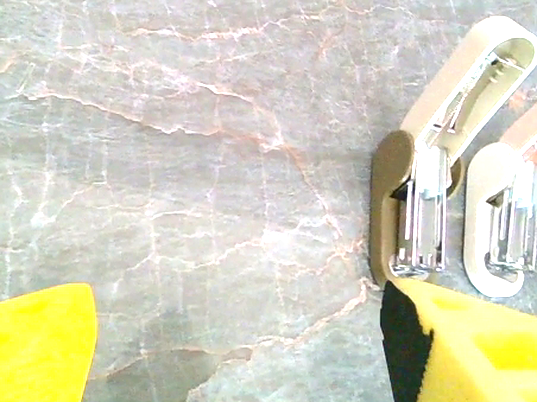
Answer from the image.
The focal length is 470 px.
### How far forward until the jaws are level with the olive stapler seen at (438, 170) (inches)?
3.9 inches

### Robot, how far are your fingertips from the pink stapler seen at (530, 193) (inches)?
6.9 inches

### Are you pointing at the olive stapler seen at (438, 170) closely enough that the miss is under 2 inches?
no

